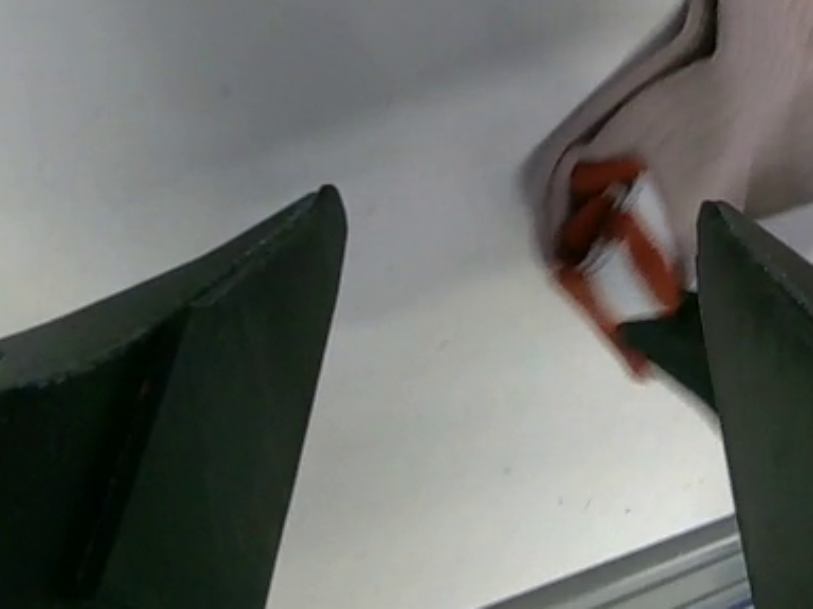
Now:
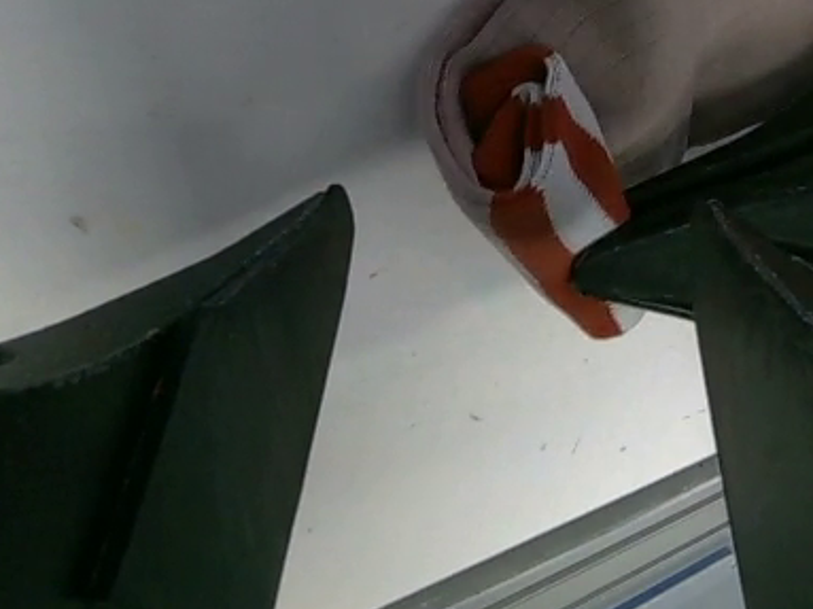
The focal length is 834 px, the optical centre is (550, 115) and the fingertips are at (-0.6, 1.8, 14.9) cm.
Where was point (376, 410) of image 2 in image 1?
[423, 457]
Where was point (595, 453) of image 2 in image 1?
[603, 511]
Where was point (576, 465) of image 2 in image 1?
[587, 521]
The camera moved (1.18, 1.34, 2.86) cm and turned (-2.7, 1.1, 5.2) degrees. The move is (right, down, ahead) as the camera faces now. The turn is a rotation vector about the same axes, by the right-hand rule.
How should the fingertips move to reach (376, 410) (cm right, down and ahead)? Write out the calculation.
Match in image 1: (423, 457)
Lens distortion: small
Corrected for the turn = (423, 457) rotated by (2.7, -1.1, -5.2) degrees = (438, 423)
Shift in x = 438 − 376 = 62 px
Pixels from centre = 438 − 550 = -112 px
Depth = (focal length × move right − pixels from centre × move ahead) / shift = (834 × 1.18 − (-112) × 2.86) / 62 = (984.12 − (-320.32)) / 62 = 1304.44 / 62 = 21.0 cm
Right of the camera = (x − centre x) × depth / focal length = (376 − 550) × 21.0 / 834 = -4.4 cm
Down from the camera = (y − centre y) × depth / focal length = (410 − 115) × 21.0 / 834 = 7.4 cm
From the fingertips = (right, down, depth) − fingertips = (-4.4, 7.4, 21.0) − (-0.6, 1.8, 14.9) = (-3.8, 5.6, 6.1) cm
Is that point where the fingertips would close? no
